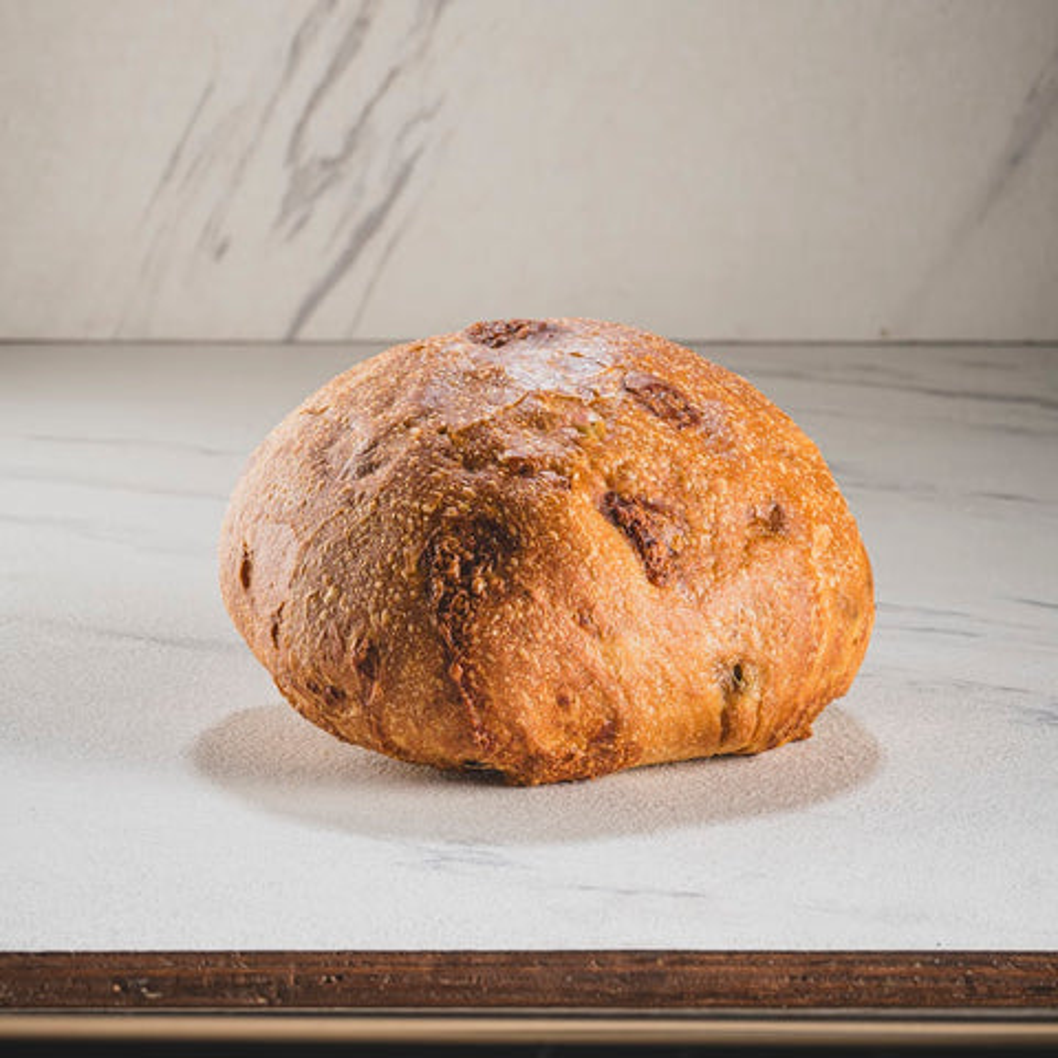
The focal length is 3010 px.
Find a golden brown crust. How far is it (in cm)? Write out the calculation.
Location: (547, 558)
Opposite edges: (225, 532), (869, 580)
Apparent size = sqrt((869 - 225)^2 + (580 - 532)^2) = 646 px
Physical size: about 19.0 cm
Depth = focal length * physical size / apparent size = 3010 * 19.0 / 646 = 88.5 cm
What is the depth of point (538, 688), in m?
0.86
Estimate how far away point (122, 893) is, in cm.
81.9
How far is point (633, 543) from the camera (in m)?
0.88
